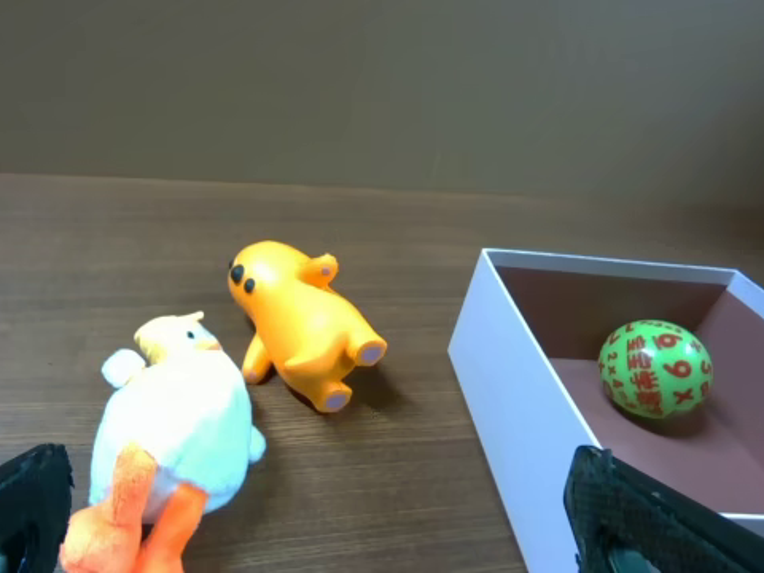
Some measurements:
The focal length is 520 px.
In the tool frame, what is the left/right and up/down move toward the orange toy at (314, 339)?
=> In the end effector's frame, pointing the fingers straight at the orange toy at (314, 339) calls for a shift of 0.004 m to the left and 0.090 m down.
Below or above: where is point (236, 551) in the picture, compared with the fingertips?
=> In the picture, point (236, 551) is below the fingertips.
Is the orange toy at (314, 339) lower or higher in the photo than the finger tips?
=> The orange toy at (314, 339) is higher in the photo.
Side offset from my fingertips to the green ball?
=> Centering the tool tip on the green ball calls for a sideways translation of 0.212 m to the right.
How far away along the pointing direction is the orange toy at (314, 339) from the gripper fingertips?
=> Ignoring sideways offset, the orange toy at (314, 339) is ahead of the fingertips along the approach axis by 0.191 m.
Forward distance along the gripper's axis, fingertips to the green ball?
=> The approach-axis offset between the TCP and the green ball is 0.202 m.
